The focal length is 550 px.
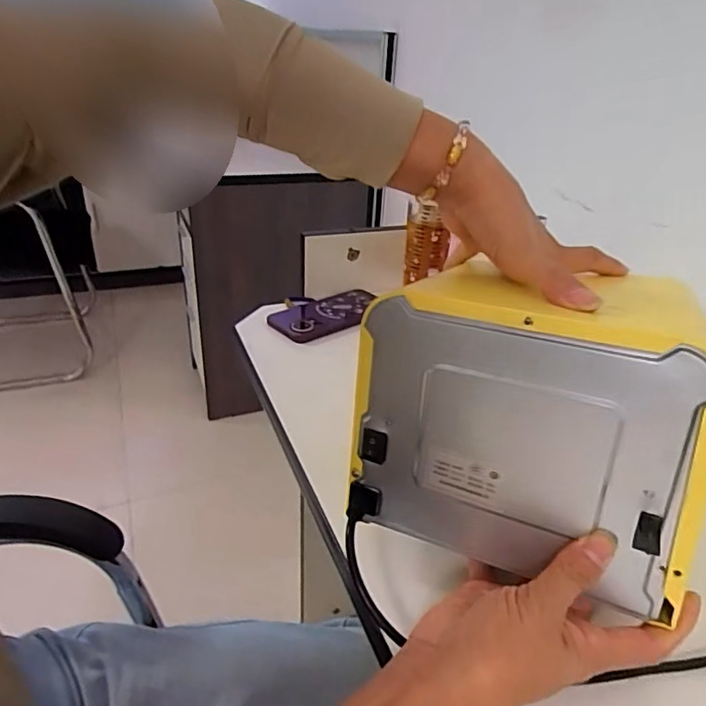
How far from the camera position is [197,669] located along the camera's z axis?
52.9 cm

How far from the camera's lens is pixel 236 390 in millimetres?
1819

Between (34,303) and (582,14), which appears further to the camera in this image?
(34,303)

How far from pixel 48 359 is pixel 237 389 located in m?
1.179

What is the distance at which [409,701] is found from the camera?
257 millimetres

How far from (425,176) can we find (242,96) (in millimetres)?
120

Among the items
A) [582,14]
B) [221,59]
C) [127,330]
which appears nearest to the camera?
[221,59]

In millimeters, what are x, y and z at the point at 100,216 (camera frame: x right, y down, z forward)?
(-1187, -640, 2583)

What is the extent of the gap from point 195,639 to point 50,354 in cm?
226.9

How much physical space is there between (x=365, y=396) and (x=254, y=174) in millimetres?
1250

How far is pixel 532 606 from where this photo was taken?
10.80 inches

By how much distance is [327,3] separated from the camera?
50.6 cm

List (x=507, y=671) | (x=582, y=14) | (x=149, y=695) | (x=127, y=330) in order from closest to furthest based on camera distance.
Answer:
1. (x=507, y=671)
2. (x=582, y=14)
3. (x=149, y=695)
4. (x=127, y=330)

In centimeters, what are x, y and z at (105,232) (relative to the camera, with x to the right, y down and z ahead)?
(-118.2, -57.8, 262.6)

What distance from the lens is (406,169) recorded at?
0.347 meters

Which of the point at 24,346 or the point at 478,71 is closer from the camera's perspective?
the point at 478,71

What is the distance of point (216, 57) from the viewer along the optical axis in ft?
1.011

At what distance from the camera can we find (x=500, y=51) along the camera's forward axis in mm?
489

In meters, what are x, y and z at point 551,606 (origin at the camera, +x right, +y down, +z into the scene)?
(0.099, 0.126, 0.273)

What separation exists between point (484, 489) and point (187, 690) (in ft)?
1.236

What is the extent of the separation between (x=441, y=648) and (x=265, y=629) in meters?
0.394

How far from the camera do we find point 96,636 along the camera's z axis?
0.546m

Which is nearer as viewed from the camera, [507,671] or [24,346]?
[507,671]
